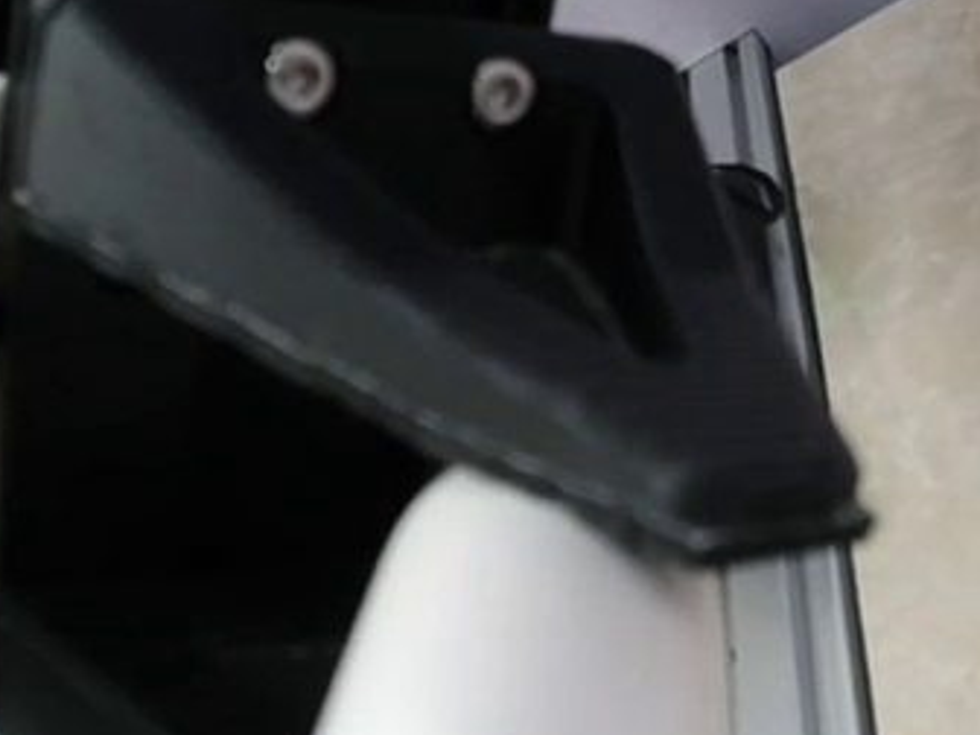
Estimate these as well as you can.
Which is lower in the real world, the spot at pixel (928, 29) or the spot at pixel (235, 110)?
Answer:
The spot at pixel (928, 29)
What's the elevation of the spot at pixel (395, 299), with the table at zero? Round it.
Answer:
31 cm
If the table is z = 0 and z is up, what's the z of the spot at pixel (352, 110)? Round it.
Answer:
31 cm
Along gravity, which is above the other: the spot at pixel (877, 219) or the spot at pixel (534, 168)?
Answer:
The spot at pixel (534, 168)
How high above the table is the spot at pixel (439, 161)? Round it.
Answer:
30 cm
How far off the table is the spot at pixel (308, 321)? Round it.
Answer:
31 cm
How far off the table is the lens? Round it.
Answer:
36 cm
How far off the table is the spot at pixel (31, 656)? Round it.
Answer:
29 cm
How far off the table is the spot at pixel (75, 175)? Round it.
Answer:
32 cm
